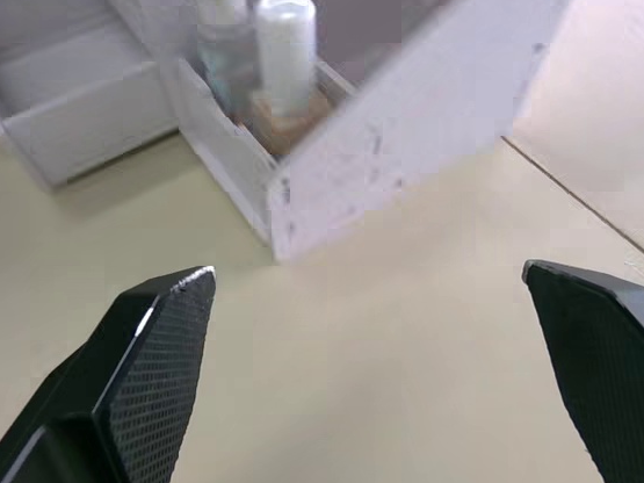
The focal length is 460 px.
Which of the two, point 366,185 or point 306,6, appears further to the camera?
point 366,185

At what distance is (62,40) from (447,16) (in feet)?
0.986

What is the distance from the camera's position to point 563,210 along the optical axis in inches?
10.80

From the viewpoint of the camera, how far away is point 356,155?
219 mm

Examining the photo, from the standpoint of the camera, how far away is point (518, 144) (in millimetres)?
301

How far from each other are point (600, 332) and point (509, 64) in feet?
0.690

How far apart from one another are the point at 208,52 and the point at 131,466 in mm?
209

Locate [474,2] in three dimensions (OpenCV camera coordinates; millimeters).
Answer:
(64, -101, 189)

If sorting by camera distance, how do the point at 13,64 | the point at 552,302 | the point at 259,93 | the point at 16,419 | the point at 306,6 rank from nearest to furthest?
the point at 16,419
the point at 552,302
the point at 306,6
the point at 259,93
the point at 13,64

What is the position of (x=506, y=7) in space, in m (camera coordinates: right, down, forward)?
(0.084, -0.107, 0.204)

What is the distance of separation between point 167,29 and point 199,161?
82 millimetres

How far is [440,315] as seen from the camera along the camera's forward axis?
235mm

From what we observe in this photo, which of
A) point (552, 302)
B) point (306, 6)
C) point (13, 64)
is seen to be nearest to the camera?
point (552, 302)

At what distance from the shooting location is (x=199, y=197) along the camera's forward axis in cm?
27.7

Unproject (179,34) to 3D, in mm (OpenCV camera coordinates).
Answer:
(-78, -113, 245)

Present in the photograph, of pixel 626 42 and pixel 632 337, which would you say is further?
pixel 626 42

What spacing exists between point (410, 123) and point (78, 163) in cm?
19.6

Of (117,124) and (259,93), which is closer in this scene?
(259,93)

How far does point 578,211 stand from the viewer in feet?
0.898

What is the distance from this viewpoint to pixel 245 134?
21.4 centimetres

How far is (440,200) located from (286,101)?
0.401 ft

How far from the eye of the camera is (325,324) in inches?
9.09

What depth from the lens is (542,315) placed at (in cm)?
9.6
